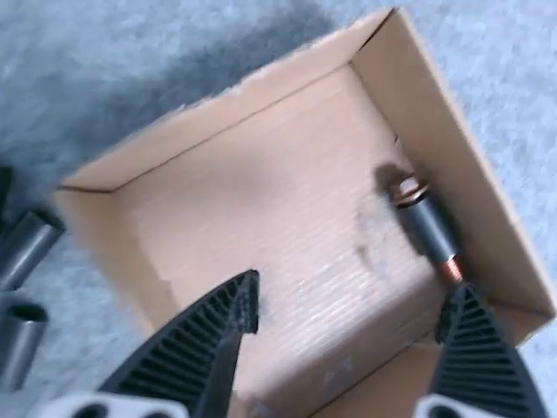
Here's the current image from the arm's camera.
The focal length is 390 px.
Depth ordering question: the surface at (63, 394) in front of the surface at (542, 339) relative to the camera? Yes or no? yes
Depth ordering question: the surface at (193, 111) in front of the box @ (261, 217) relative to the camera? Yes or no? yes
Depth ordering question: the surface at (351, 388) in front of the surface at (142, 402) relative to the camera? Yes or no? no
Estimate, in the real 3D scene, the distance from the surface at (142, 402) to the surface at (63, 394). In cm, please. 14.5 centimetres
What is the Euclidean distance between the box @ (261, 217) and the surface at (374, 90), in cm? 9.1 centimetres
